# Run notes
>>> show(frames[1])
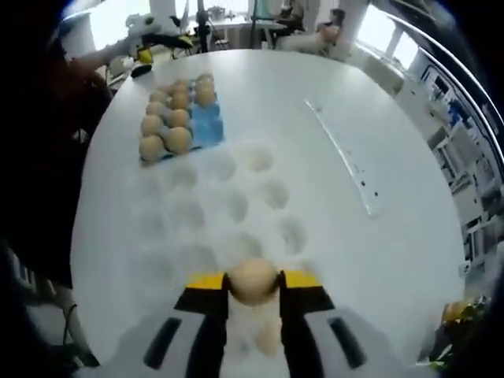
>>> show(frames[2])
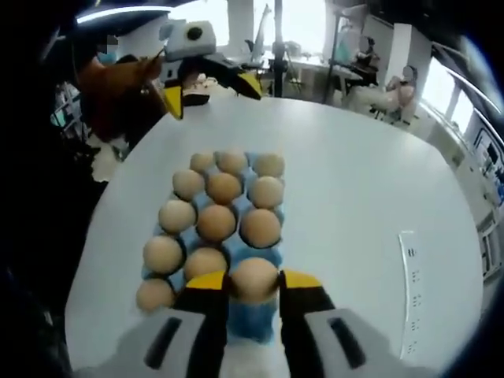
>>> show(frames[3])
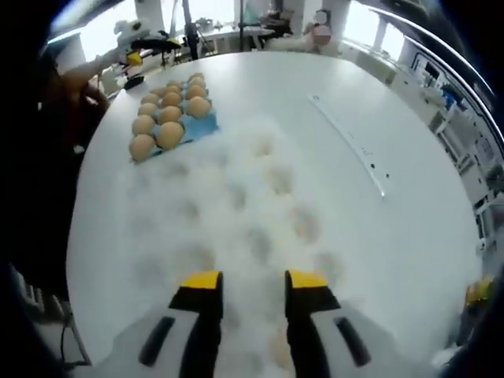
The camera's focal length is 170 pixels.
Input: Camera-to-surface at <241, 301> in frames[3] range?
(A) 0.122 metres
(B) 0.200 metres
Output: (A)
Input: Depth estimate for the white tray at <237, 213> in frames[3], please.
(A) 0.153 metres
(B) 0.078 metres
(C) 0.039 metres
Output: (A)
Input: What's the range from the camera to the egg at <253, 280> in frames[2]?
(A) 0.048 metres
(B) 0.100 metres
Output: (B)
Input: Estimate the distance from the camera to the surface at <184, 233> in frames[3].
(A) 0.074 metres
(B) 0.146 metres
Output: (B)
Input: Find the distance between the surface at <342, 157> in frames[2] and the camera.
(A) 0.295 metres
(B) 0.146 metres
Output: (A)
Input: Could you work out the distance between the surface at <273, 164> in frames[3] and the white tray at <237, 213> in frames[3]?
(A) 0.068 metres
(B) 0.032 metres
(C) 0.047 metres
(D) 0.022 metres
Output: (A)
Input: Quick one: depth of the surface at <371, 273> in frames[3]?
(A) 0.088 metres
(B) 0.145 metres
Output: (B)
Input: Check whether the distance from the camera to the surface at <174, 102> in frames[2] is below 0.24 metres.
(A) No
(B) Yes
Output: (B)
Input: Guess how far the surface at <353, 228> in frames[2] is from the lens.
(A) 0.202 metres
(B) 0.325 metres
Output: (A)
